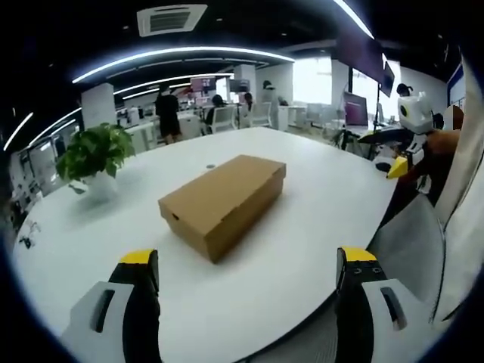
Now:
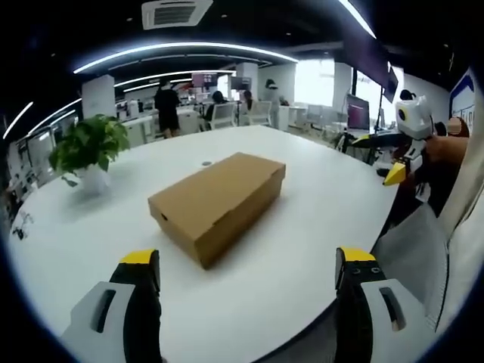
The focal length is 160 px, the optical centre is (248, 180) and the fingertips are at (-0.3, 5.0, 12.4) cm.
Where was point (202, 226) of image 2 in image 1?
[211, 222]
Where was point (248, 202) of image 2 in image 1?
[252, 200]
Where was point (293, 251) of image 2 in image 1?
[296, 245]
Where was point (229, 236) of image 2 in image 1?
[236, 231]
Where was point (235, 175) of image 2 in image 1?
[239, 175]
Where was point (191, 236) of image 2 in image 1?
[201, 232]
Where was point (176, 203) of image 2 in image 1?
[185, 203]
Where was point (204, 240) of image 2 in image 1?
[213, 236]
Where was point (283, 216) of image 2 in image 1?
[286, 213]
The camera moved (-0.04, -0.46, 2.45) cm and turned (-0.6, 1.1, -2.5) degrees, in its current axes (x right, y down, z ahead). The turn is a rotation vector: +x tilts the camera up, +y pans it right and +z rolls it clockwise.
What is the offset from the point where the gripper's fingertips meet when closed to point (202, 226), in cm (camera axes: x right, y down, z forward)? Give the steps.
Same point in image 1: (211, 222)
Lens distortion: small
Without the rotation = (211, 222) rotated by (0.6, -1.1, 2.5) degrees = (206, 219)
Shift in y = 219 - 226 = -7 px, too small to triangulate
Depth by eye ≈ 22.1 cm
Right of the camera ≈ -6.6 cm
Down from the camera ≈ 6.8 cm
From the fingertips = (right, down, depth) - fingertips = (-6.6, 6.8, 22.1) - (-0.3, 5.0, 12.4) = (-6.3, 1.8, 9.7) cm
Is that point where the fingertips would close? no
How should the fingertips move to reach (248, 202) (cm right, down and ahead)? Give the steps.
Same point in image 1: (252, 200)
Lens distortion: small
Without the rotation = (252, 200) rotated by (0.6, -1.1, 2.5) degrees = (248, 198)
Shift in y = 198 - 202 = -4 px, too small to triangulate
Depth by eye ≈ 29.5 cm
Right of the camera = (x - centre x) × depth / focal length = (248 - 248) × 29.5 / 160 = 0.0 cm
Down from the camera = (y - centre y) × depth / focal length = (202 - 180) × 29.5 / 160 = 4.1 cm
From the fingertips = (right, down, depth) - fingertips = (0.0, 4.1, 29.5) - (-0.3, 5.0, 12.4) = (0.3, -0.9, 17.1) cm
Is that point where the fingertips would close? no
